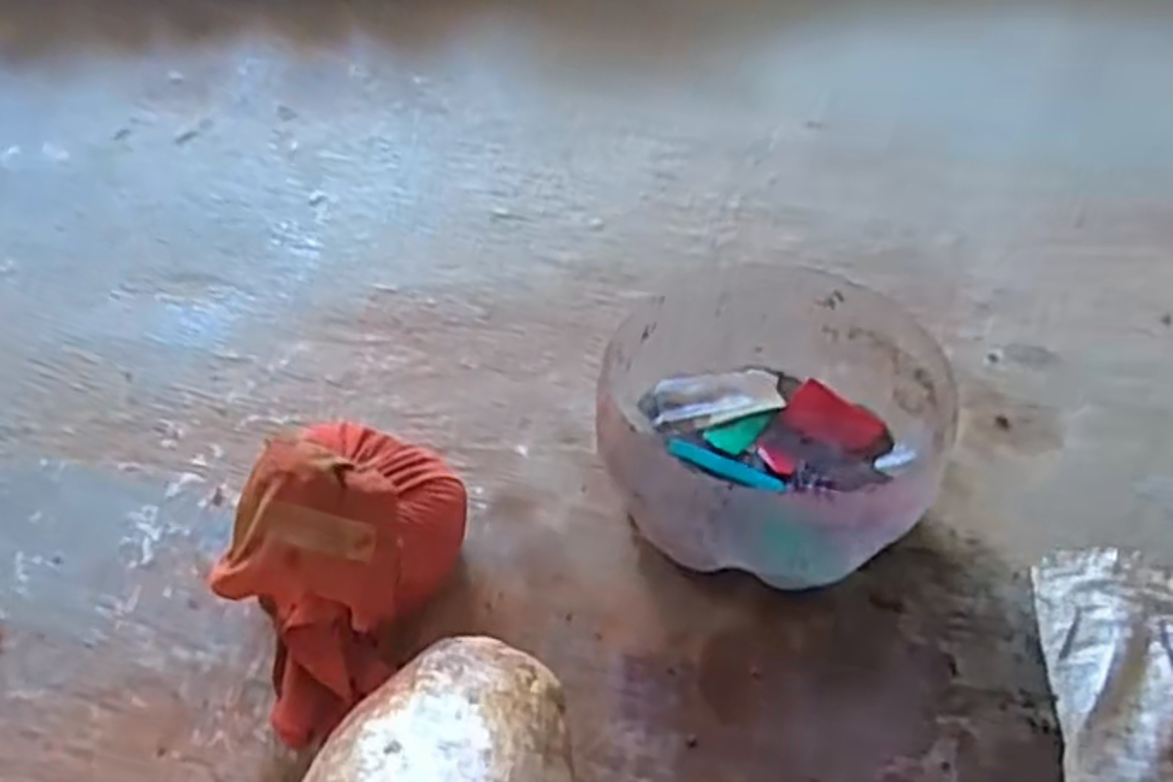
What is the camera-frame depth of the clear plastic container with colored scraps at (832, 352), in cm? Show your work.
Edge pixels: (595, 421), (958, 421)
Actual size parallel to the image plane ~ 27.7 cm
Size in the image = 958 - 595 = 363 px
Focal length ~ 1000 px
Depth = focal length * actual size / size in the image = 1000 * 27.7 / 363 = 76.3 cm
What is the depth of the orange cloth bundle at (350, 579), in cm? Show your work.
Edge pixels: (431, 451), (279, 738)
Actual size parallel to the image plane ~ 22.6 cm
Size in the image = sqrt((431 - 279)**2 + (738 - 451)**2) = 325 px
Depth = focal length * actual size / size in the image = 1000 * 22.6 / 325 = 69.5 cm
